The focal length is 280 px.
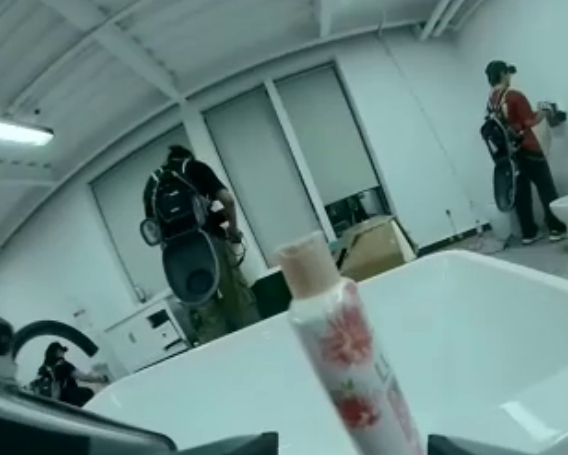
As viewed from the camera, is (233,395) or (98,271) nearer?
(233,395)

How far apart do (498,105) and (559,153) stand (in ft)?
2.672

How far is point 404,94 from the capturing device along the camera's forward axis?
3.231 metres

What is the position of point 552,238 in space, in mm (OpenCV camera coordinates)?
(2302, -54, 1775)

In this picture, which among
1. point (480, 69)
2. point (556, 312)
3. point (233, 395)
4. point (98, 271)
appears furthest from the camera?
point (98, 271)

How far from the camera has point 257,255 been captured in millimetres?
3472

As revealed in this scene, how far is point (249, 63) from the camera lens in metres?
3.264

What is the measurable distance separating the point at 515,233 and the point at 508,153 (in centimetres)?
79.5

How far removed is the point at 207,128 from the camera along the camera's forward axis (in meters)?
3.606

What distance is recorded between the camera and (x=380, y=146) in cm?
327.0

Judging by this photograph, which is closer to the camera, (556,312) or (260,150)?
(556,312)

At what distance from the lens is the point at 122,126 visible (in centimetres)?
338.8

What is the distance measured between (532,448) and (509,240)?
2.964 metres

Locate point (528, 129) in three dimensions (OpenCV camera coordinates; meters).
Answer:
(2.036, -1.009, 1.906)

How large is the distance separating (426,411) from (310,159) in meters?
3.132

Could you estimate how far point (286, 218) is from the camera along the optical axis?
3486 millimetres

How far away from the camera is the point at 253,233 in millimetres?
3535

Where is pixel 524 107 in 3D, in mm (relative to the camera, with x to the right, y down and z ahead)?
(2017, -1222, 1930)

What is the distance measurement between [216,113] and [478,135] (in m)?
3.248

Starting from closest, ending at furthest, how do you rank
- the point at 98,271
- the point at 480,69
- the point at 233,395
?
1. the point at 233,395
2. the point at 480,69
3. the point at 98,271

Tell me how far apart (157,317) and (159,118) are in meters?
2.407

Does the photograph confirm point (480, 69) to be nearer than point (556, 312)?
No

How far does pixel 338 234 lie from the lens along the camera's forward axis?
3390 millimetres
